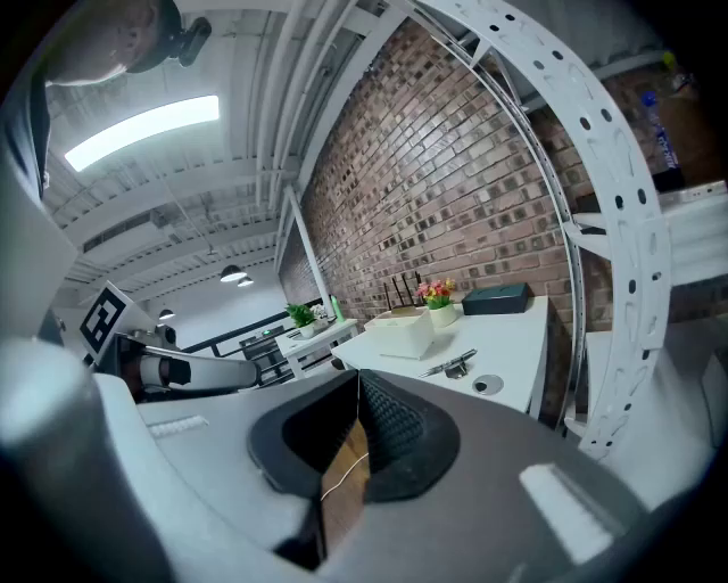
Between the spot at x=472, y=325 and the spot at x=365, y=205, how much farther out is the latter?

The spot at x=365, y=205 is 59.9 cm farther back.

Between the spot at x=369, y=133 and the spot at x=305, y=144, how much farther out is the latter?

The spot at x=305, y=144 is 82.6 cm farther back.

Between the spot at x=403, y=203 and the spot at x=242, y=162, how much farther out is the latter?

The spot at x=242, y=162 is 61.7 cm farther back.

